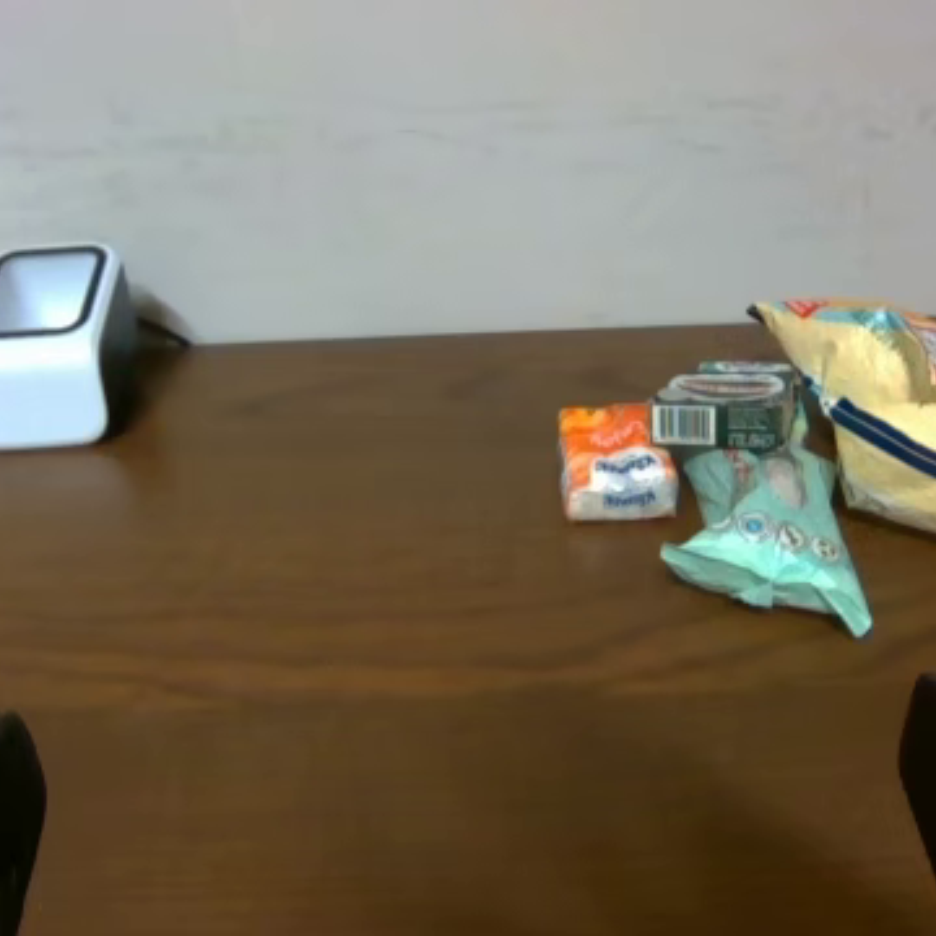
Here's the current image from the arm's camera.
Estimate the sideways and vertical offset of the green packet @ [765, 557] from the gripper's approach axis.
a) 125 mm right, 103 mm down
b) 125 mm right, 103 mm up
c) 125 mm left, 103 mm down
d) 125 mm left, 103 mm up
a) 125 mm right, 103 mm down

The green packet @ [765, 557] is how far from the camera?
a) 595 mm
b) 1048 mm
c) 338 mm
c) 338 mm

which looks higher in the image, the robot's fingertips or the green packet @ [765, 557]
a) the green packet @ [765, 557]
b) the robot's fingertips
a) the green packet @ [765, 557]

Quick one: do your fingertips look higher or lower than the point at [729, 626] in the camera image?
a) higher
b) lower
b) lower

